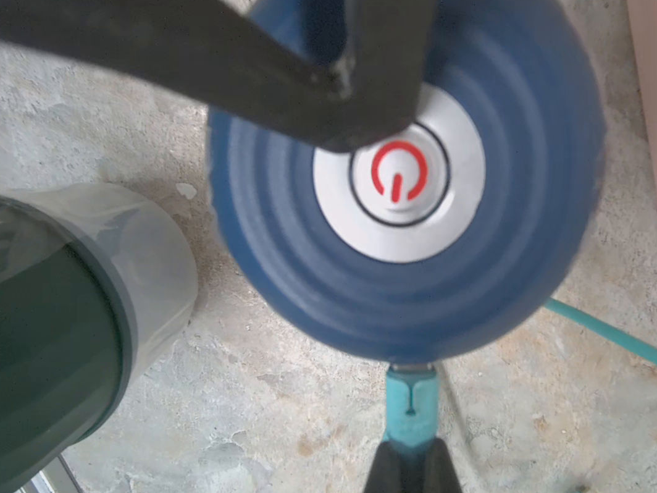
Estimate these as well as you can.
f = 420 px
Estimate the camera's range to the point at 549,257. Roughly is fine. 7 cm.
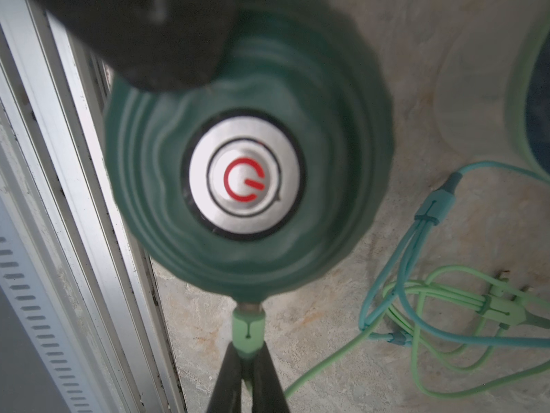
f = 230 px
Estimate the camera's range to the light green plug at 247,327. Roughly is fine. 8 cm.
